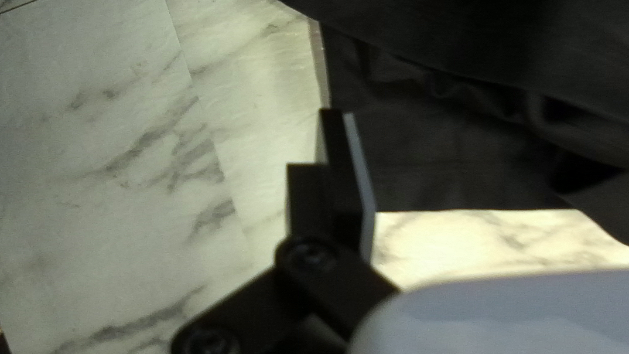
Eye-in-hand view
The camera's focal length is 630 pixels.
1. I'd like to know which is nearer the camera: the spot at pixel x=85, y=215 or the spot at pixel x=561, y=38. Answer in a sentence.
Depth-wise, of the spot at pixel x=85, y=215 and the spot at pixel x=561, y=38, the nearer is the spot at pixel x=561, y=38.
2. Let me know the depth of the spot at pixel x=316, y=69. Answer in a sentence.
From the viewpoint of this photo, the spot at pixel x=316, y=69 is 31.5cm away.
3. Find the real distance, not the image one, between the spot at pixel x=85, y=215 and the spot at pixel x=180, y=324. Answer in a sentence.
Going straight from the spot at pixel x=85, y=215 to the spot at pixel x=180, y=324 covers 7.9cm.
4. What distance is the spot at pixel x=571, y=352 from the camera at? Answer in a sentence.
The z-distance from the camera to the spot at pixel x=571, y=352 is 7.1cm.
